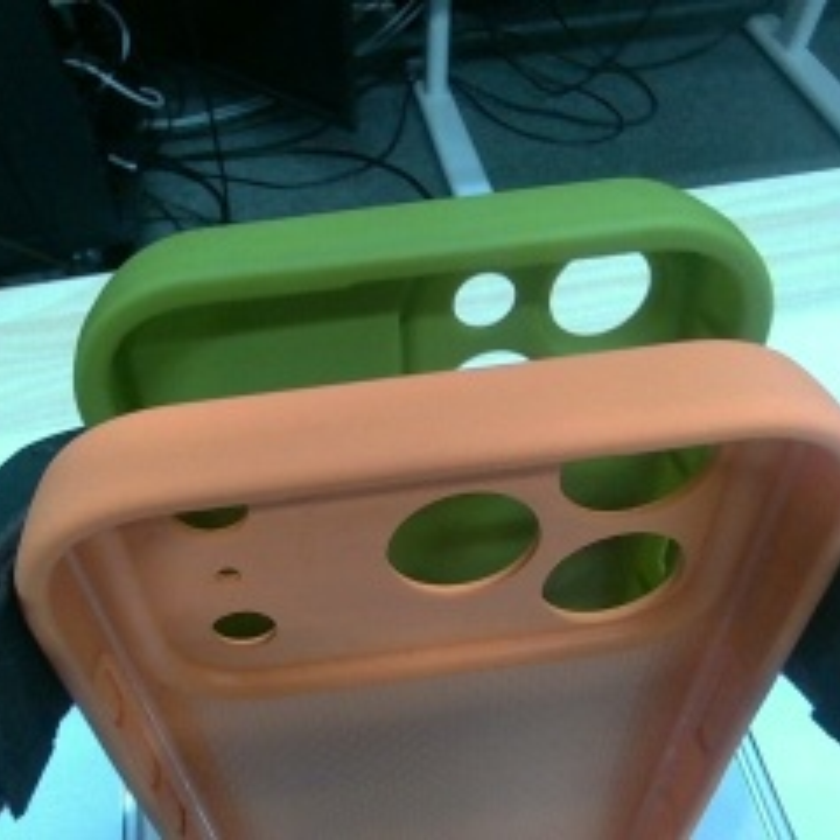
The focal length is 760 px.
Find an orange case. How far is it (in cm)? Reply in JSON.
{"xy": [397, 631], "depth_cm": 8.3}
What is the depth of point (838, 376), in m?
0.253
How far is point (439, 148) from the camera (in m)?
1.470
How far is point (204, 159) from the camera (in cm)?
154.3
